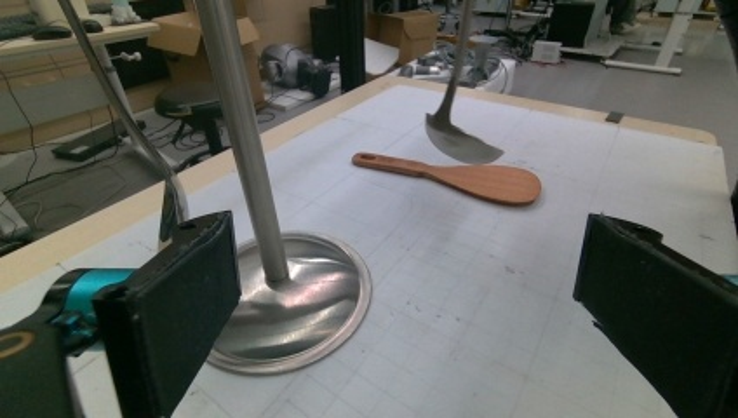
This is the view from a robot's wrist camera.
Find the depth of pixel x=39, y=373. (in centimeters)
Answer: 4.9
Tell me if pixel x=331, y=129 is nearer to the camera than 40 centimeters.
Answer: no
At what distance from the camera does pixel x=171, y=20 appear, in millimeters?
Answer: 2102
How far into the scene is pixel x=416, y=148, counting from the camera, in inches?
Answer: 20.2
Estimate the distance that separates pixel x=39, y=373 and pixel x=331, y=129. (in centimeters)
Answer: 53.7
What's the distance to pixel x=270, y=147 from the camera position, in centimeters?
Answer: 53.6
